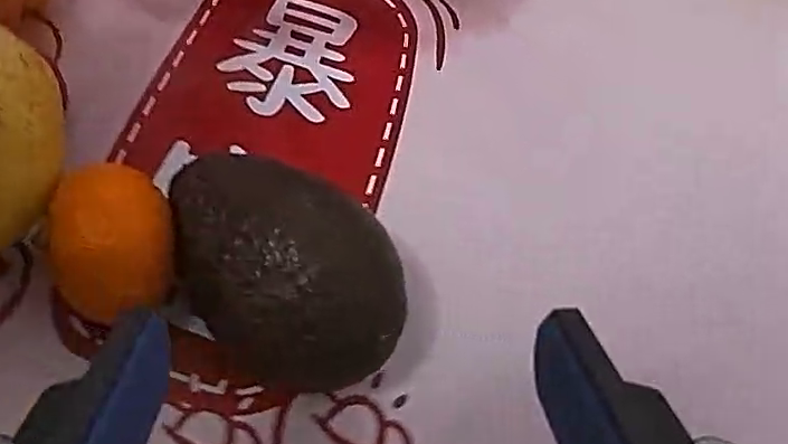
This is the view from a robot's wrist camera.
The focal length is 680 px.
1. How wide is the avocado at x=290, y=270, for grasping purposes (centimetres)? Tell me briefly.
Roughly 5.9 cm.
